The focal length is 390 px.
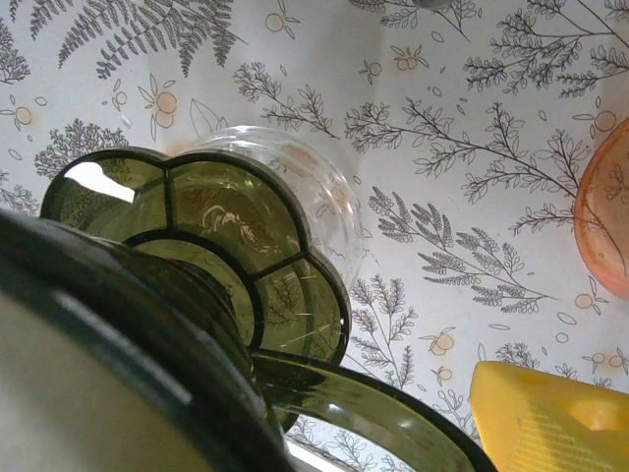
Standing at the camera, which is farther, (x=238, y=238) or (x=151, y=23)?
(x=151, y=23)

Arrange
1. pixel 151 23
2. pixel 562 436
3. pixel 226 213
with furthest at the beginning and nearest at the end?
pixel 151 23 → pixel 226 213 → pixel 562 436

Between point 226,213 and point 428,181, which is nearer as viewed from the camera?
point 226,213

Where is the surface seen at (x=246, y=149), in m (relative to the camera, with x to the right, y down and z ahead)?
(-0.036, -0.043, 0.194)

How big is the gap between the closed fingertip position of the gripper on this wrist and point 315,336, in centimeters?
1.5

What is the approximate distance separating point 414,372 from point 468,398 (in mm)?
35

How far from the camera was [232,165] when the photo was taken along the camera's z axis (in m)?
0.10

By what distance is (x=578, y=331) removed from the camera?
0.661 ft

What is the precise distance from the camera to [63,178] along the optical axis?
0.320 ft

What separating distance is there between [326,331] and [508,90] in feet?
0.48

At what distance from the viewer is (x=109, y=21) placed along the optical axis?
0.614 ft

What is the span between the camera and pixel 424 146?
0.612 feet

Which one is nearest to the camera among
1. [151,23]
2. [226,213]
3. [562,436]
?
[562,436]

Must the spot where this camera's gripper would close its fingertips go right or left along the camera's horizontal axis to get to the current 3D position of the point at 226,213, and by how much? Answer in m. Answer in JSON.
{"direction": "left", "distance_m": 0.025}

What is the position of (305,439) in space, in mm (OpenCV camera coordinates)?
(-8, 127, 238)

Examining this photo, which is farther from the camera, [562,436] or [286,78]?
[286,78]

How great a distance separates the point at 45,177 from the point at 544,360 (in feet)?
0.96

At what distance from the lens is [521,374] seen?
8.3cm

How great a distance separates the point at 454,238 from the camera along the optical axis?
0.644 ft

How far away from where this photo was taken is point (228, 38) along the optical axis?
184mm

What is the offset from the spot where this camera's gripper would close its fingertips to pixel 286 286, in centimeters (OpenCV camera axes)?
(-0.9, -2.2, 0.9)

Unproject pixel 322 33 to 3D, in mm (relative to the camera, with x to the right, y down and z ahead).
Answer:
(3, -94, 179)

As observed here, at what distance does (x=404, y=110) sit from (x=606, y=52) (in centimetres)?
9.0

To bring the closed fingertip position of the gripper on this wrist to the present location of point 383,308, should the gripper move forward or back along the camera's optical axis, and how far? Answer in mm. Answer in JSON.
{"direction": "forward", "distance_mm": 117}

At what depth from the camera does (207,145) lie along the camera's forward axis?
0.20 metres

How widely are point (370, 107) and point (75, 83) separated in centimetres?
15.2

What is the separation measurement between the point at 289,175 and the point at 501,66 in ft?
0.37
